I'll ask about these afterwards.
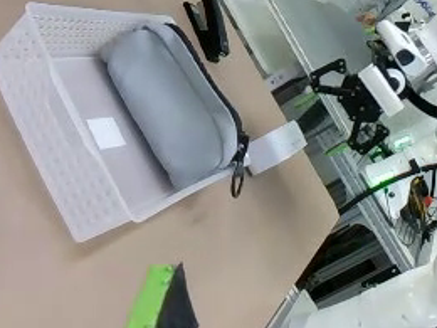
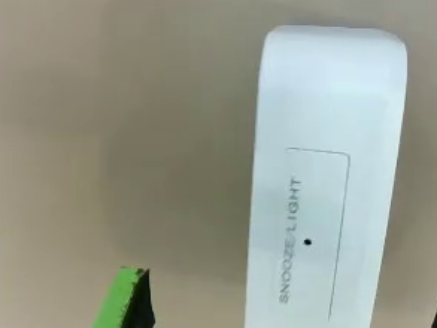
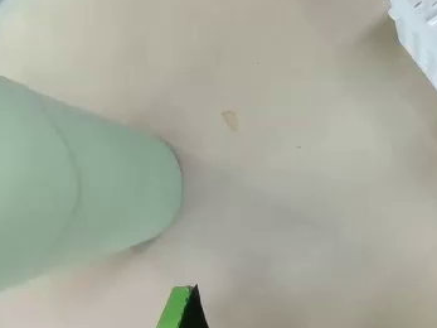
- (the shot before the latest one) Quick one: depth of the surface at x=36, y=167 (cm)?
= 28.0
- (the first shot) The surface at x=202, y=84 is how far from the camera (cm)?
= 68.3
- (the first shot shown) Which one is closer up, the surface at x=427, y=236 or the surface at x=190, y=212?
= surface at x=190, y=212
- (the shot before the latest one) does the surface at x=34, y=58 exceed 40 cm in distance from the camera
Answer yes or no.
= no
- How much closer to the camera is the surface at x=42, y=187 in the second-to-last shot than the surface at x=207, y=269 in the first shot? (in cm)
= 40.1
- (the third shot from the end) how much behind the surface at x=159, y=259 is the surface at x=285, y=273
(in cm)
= 21.0
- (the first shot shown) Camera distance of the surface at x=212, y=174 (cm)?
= 67.5
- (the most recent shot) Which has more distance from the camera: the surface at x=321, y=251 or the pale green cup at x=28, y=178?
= surface at x=321, y=251
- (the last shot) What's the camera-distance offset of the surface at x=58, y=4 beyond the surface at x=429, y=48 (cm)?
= 15.8
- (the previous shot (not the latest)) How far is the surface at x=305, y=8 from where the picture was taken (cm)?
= 21.8
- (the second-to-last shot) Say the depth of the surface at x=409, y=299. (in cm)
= 24.8
